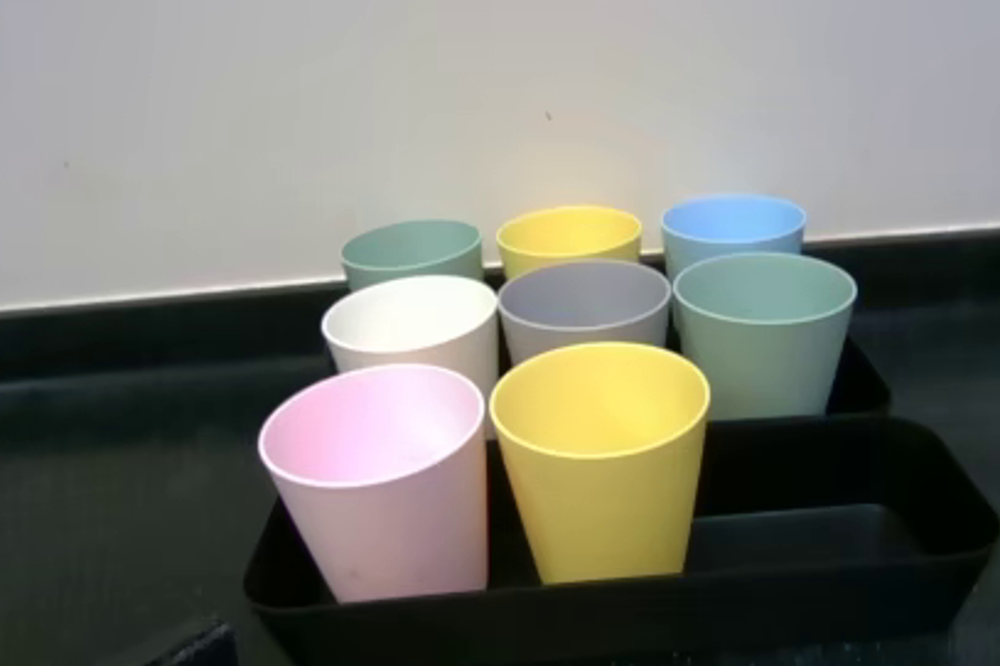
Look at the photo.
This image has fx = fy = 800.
Tell me which of the green cup located at [767, 303] and the pink cup located at [374, 443] is more distant from the lens. Answer: the green cup
Camera distance of the yellow cup located at [603, 401]? (in meters) Answer: 0.304 meters
To pick up the pink cup located at [374, 443], how wide is it across? (in meters) Answer: 0.065 meters
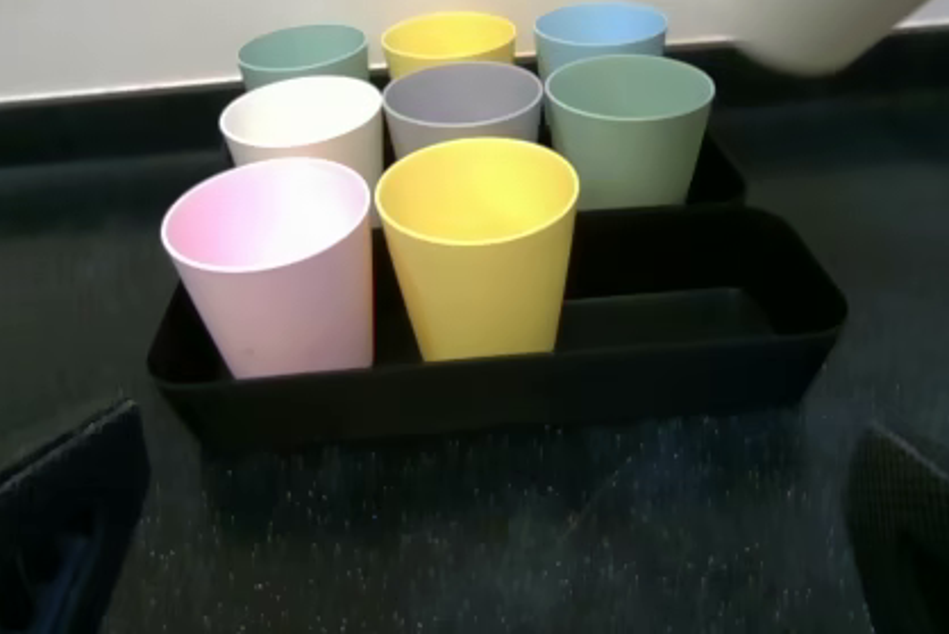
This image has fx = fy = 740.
Camera distance of the yellow cup located at [480, 194]? (in meters) Answer: 0.303 meters
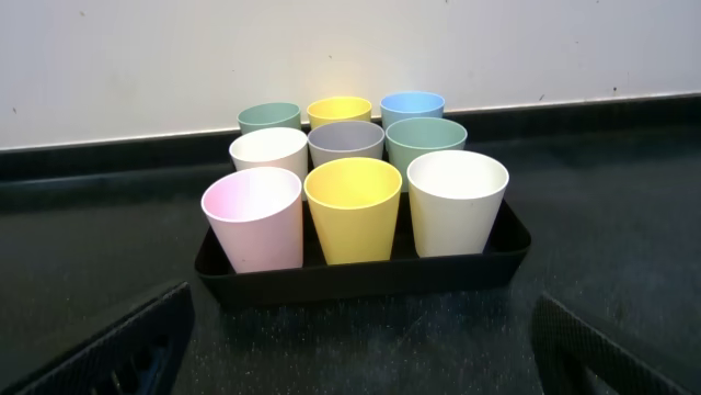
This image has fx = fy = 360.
Camera distance of the black tray? (in meters) Answer: 0.272 meters
